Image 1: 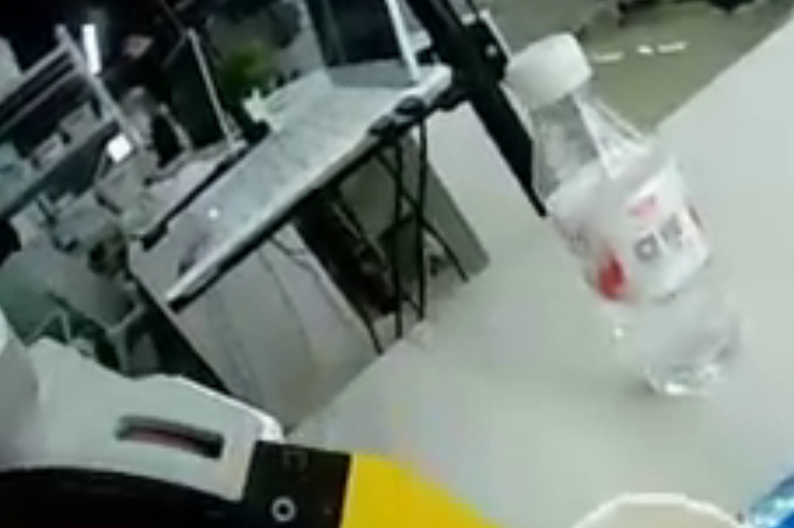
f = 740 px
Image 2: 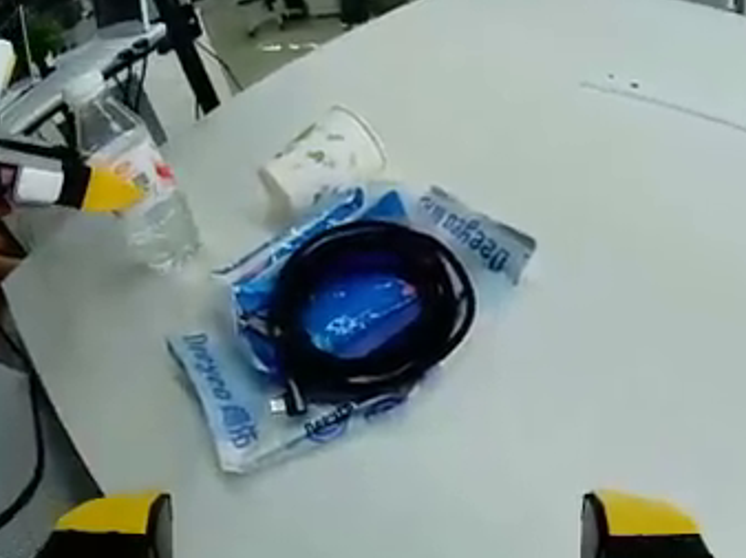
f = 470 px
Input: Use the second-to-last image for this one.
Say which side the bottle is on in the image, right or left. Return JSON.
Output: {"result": "right"}
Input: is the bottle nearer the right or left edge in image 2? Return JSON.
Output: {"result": "left"}
